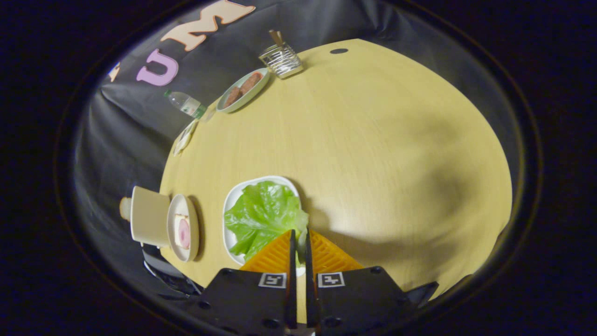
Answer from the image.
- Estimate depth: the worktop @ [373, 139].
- Around 0.171 meters.
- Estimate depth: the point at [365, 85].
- Around 0.211 meters.
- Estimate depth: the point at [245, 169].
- Around 0.254 meters.
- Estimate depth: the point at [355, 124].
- Around 0.191 meters.
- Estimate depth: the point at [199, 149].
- Around 0.404 meters.
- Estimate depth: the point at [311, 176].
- Around 0.190 meters.
